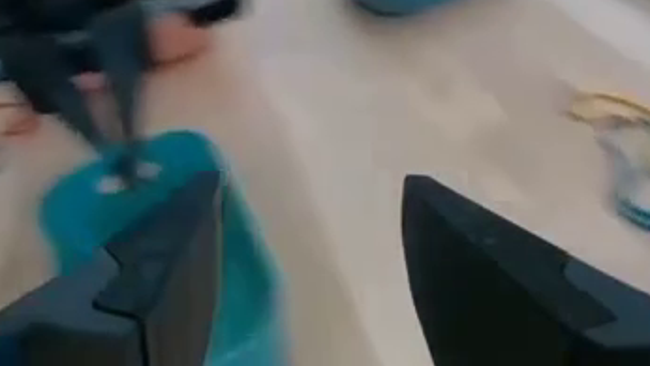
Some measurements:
The side-to-side move that centers the gripper on the teal basket at 83,213 is 0.11 m to the left.
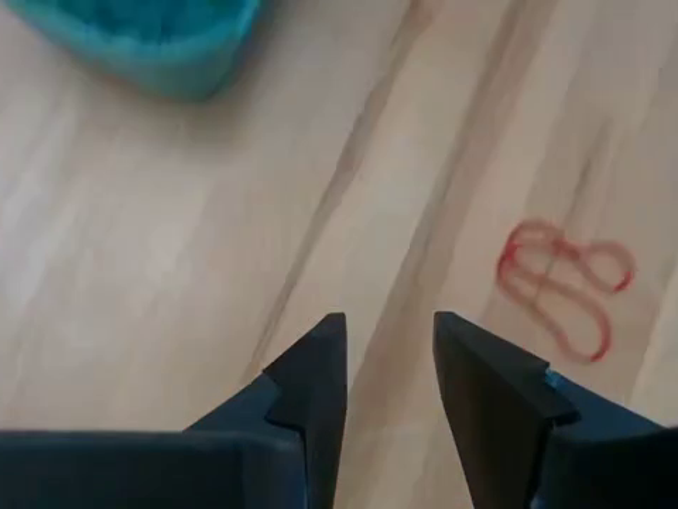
The side-to-side move that centers the gripper on the teal basket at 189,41 is 0.06 m to the left.
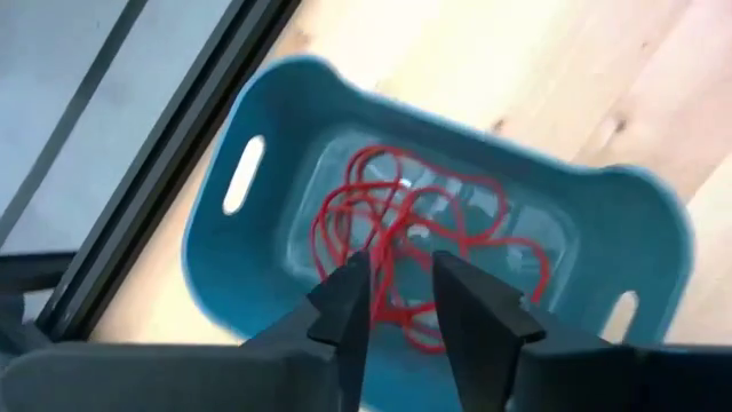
The side-to-side move that centers the gripper on the teal basket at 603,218 is 0.08 m to the right.
